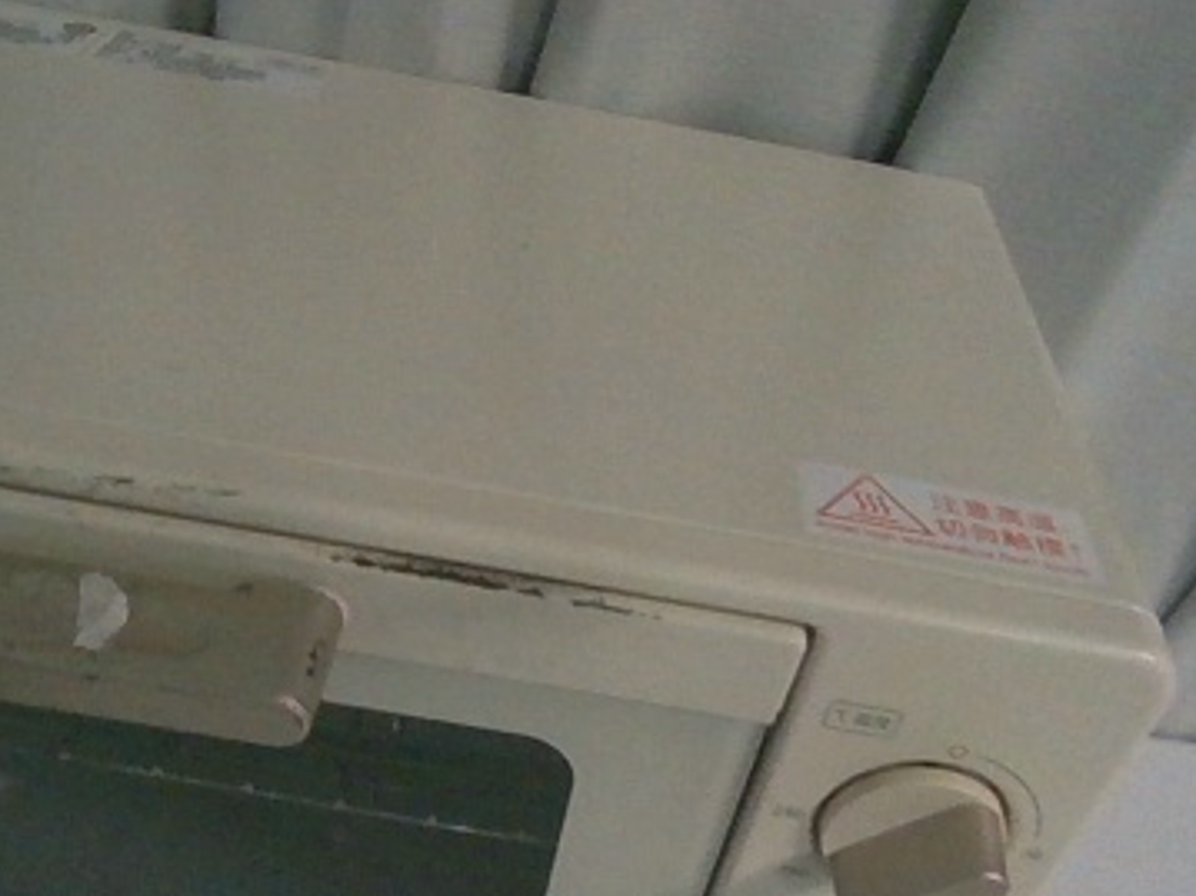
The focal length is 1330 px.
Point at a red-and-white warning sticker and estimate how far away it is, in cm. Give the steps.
Location: (871, 507)
Edge pixels: (803, 494), (1094, 548)
Span in pixels = √((1094 − 803)² + (548 − 494)²) = 296 px
Actual span ≈ 5.5 cm
Depth = focal length × actual span / span in pixels = 1330 × 5.5 / 296 = 24.7 cm
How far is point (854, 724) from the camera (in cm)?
23.6
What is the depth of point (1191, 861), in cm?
47.8
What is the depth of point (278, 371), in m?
0.243
